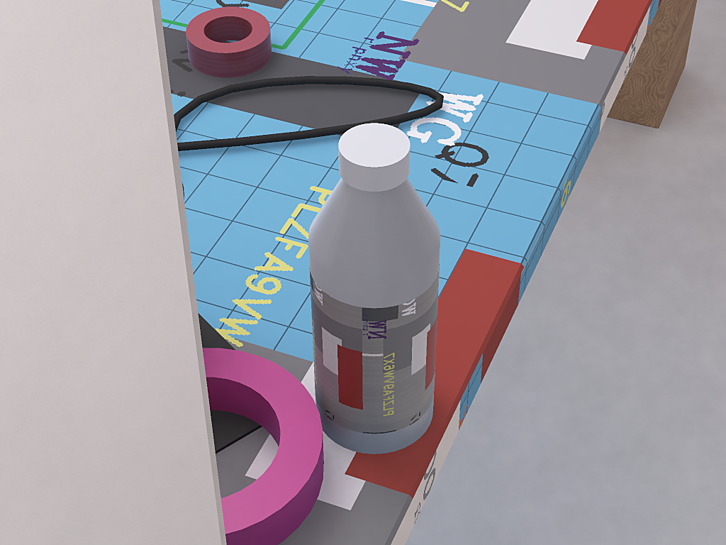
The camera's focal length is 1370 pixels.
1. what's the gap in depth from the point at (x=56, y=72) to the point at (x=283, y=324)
43.6 cm
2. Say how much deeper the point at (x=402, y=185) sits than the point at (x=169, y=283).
22.8 cm
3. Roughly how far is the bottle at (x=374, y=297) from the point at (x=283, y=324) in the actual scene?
14.5 cm
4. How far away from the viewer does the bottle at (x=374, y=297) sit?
59.2 cm
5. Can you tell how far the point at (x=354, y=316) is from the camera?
60.2 cm
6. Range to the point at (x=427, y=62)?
90.7 cm
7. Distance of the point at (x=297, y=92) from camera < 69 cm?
Nope
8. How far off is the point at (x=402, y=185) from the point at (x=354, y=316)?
6.4 cm
